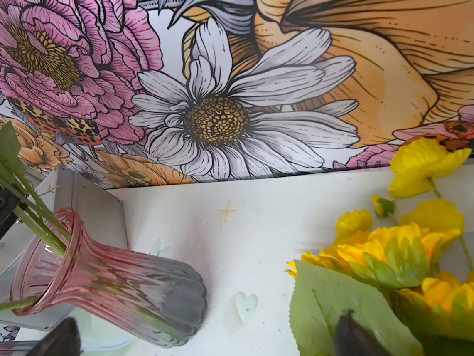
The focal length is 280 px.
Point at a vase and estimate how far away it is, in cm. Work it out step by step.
Position in the image: (144, 291)
Edge pixels: (22, 257), (205, 297)
Apparent size = √((205 − 22)² + (297 − 257)²) = 187 px
Physical size ≈ 22.5 cm
Depth = focal length × physical size / apparent size = 280 × 22.5 / 187 = 33.7 cm
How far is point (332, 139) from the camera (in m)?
0.332
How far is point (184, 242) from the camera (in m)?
0.471
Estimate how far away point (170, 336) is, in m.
0.361
